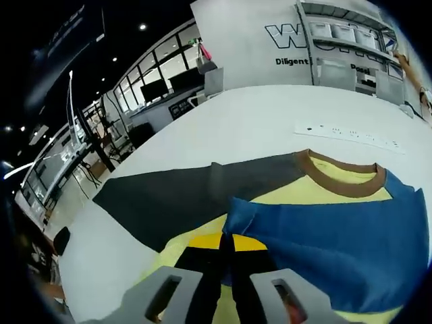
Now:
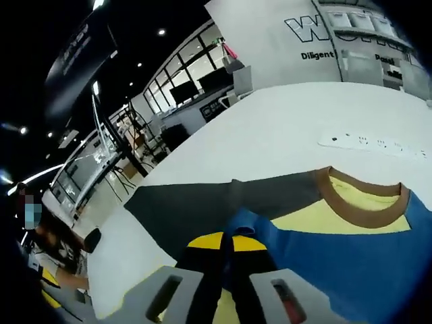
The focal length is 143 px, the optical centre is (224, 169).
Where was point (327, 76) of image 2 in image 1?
[299, 81]
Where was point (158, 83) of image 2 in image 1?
[129, 80]
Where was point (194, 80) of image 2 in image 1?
[165, 79]
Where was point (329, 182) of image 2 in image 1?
[311, 161]
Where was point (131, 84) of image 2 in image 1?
[103, 79]
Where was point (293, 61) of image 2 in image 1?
[266, 65]
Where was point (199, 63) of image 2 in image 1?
[172, 62]
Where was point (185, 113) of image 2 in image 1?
[154, 112]
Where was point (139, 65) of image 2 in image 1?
[114, 59]
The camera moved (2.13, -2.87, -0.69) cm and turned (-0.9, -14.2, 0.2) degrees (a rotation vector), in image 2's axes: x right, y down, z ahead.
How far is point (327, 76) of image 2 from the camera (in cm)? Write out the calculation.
In image 1: (299, 81)
Lens distortion: too large to triangulate
Depth ≈ 137.7 cm
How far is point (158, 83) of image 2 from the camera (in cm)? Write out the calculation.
In image 1: (129, 80)
Lens distortion: too large to triangulate
Depth ≈ 432.7 cm
